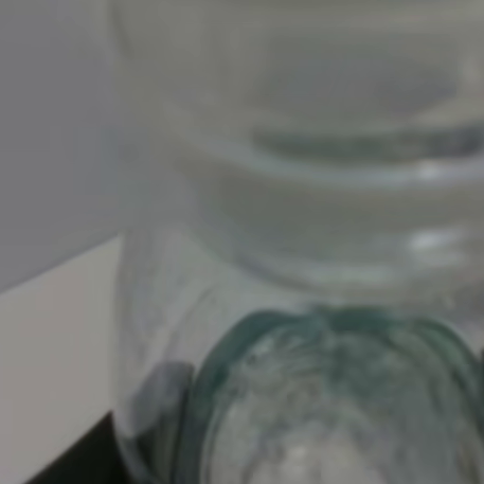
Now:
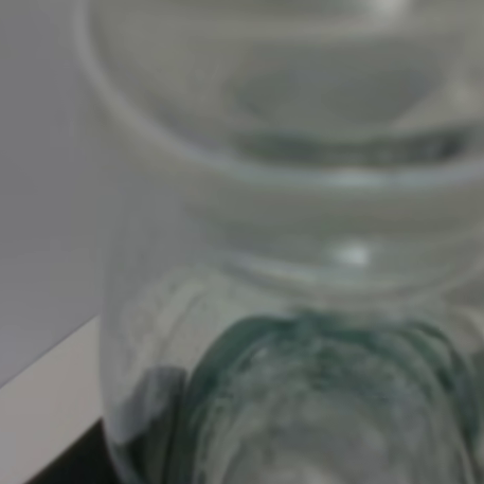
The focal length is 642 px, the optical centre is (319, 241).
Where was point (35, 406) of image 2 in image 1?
out of view
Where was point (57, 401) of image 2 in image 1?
out of view
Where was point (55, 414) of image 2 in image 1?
out of view
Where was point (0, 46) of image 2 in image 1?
out of view
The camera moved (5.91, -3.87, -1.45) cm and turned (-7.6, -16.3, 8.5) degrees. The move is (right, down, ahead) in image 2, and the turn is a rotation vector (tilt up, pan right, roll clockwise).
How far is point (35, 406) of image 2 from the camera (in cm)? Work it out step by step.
Match in image 1: out of view, so can't triangulate
Depth by eye ≈ 47.4 cm
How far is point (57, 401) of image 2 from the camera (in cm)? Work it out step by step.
Match in image 1: out of view, so can't triangulate
Depth by eye ≈ 45.7 cm
